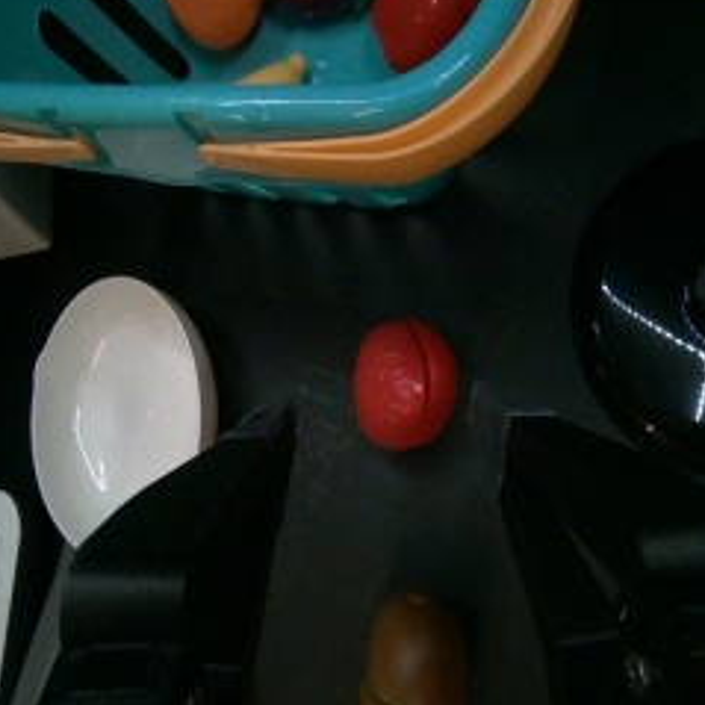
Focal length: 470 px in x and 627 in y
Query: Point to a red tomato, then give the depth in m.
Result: column 402, row 384, 0.19 meters
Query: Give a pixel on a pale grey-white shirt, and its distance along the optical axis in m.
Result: I can't spot any pale grey-white shirt.
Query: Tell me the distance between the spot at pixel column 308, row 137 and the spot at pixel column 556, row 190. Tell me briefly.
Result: Somewhere around 0.15 meters.
